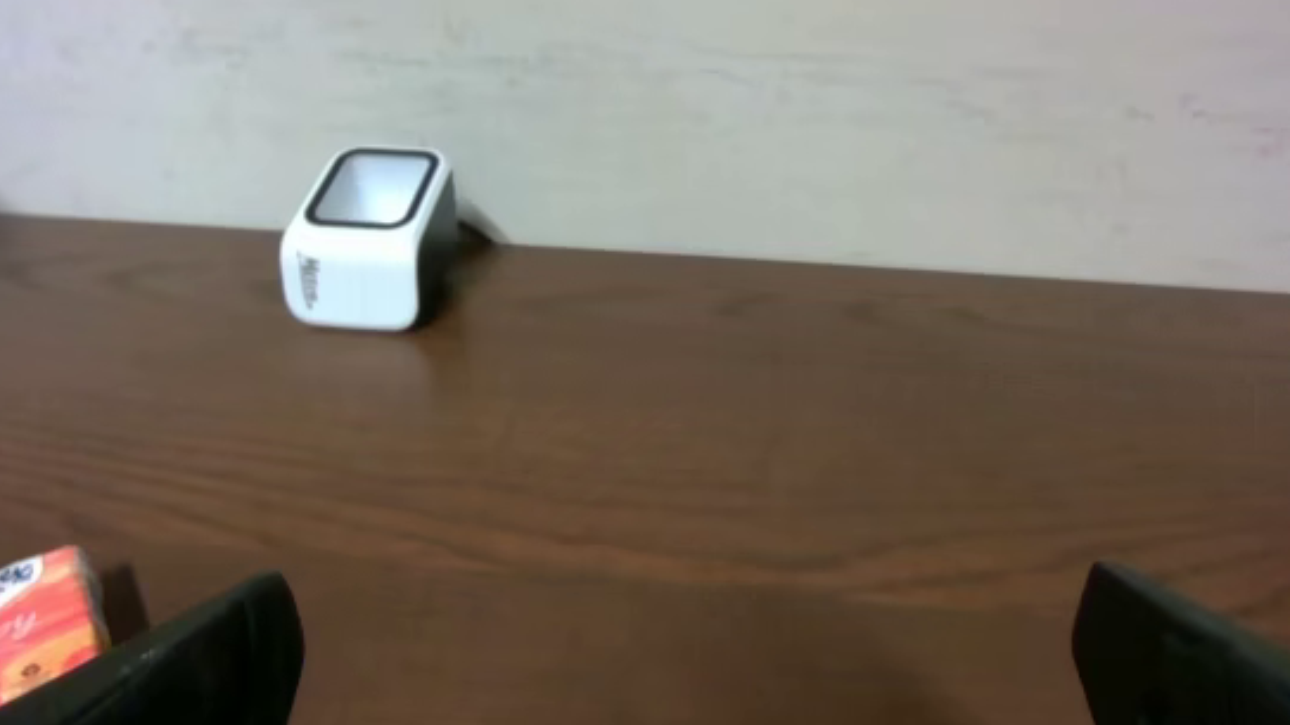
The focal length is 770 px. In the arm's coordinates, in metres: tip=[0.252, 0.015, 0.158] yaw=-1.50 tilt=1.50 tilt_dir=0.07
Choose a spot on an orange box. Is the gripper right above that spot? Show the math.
Orange box: pixel (13, 629)
Where the gripper would land: below the picture
Error right in the picture ≈ -0.219 m
Error up in the picture ≈ 0.112 m
Picture right, in the arm's axes = (cos(yaw), sin(yaw)) = (cos(-1.50), sin(-1.50)) = (0.071, -0.997)
Picture up, in the arm's axes = (-sin(yaw), cos(yaw)) = (0.997, 0.071)
Move = error right × picture right + error up × picture up = -0.219 × (0.071, -0.997) + 0.112 × (0.997, 0.071) = (0.096, 0.226) m
New position = tip + move = (0.252, 0.015) + (0.096, 0.226) = (0.348, 0.241) m
Length of the move = √(0.096² + 0.226²) = 0.246 m
Lined up (within 0.02 m)? 0.246 ≥ 0.02, so no
